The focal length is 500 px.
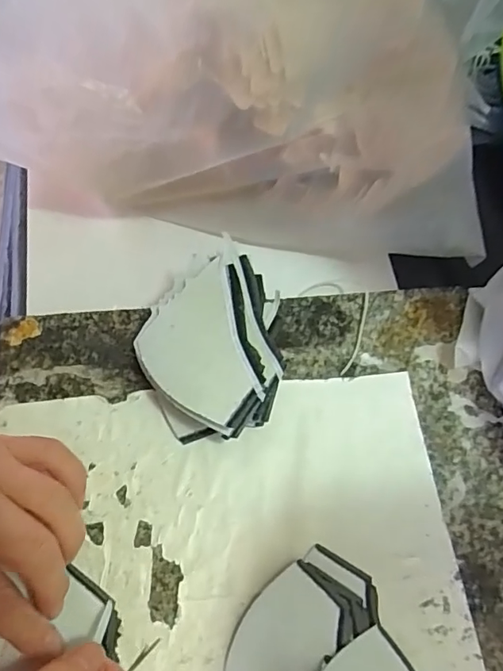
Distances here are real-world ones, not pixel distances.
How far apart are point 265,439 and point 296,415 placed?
23 millimetres

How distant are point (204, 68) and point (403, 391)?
0.21 metres

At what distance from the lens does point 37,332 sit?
301mm

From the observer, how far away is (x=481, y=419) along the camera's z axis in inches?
12.02

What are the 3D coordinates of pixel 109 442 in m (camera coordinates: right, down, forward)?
(-0.083, 0.062, 0.278)

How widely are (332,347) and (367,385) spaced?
0.101ft

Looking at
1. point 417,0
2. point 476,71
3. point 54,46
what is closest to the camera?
point 54,46

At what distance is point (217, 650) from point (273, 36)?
308 mm

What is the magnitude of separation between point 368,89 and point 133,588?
31.0cm

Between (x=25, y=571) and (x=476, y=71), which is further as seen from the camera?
(x=476, y=71)

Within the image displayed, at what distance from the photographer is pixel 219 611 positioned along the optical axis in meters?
0.25

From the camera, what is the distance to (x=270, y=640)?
243mm

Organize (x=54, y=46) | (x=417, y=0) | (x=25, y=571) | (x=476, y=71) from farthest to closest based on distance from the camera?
(x=476, y=71), (x=417, y=0), (x=54, y=46), (x=25, y=571)

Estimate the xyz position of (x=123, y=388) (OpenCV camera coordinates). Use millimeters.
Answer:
(-78, 32, 293)

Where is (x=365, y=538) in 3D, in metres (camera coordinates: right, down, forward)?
(0.060, 0.110, 0.271)

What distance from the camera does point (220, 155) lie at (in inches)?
12.16

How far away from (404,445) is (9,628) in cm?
22.6

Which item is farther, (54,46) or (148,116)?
(148,116)

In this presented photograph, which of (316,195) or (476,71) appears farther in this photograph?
(476,71)

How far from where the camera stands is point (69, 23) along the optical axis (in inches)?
8.82

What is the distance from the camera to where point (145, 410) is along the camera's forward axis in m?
0.29

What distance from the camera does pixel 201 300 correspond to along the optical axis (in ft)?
0.95

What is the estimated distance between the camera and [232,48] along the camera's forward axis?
10.33 inches
